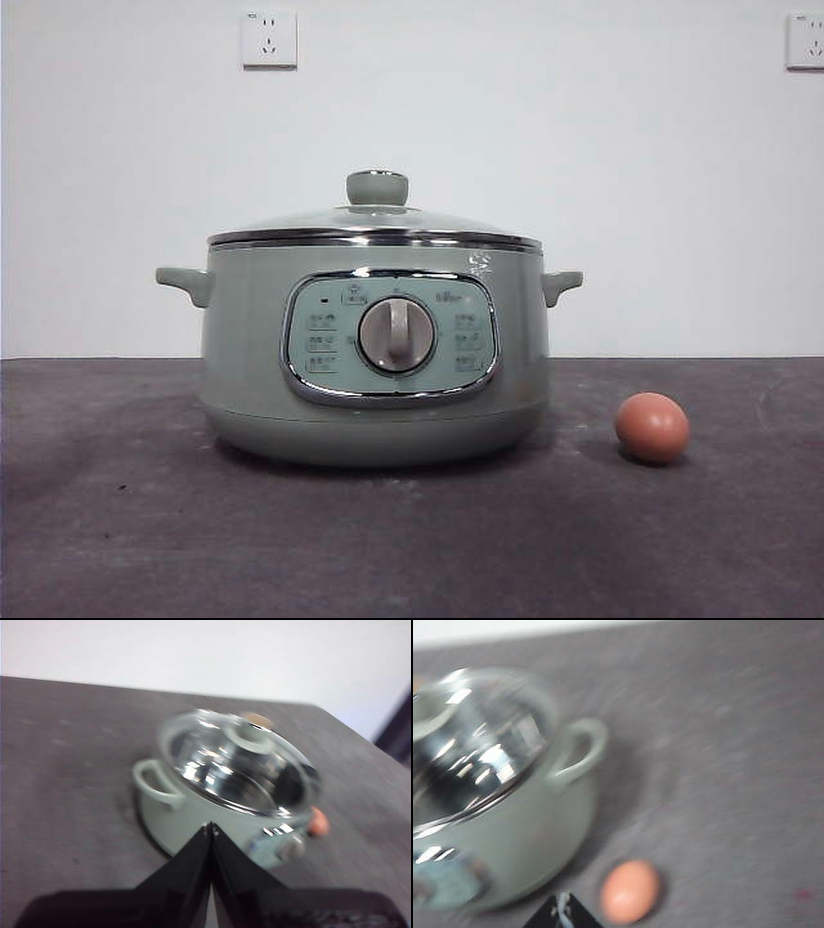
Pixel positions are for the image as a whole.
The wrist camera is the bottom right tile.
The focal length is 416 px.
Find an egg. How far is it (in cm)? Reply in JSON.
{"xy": [630, 891], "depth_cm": 35.0}
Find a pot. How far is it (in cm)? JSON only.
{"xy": [508, 836], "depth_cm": 33.2}
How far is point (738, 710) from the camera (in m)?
0.507
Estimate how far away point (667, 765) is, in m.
0.481
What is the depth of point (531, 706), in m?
0.403
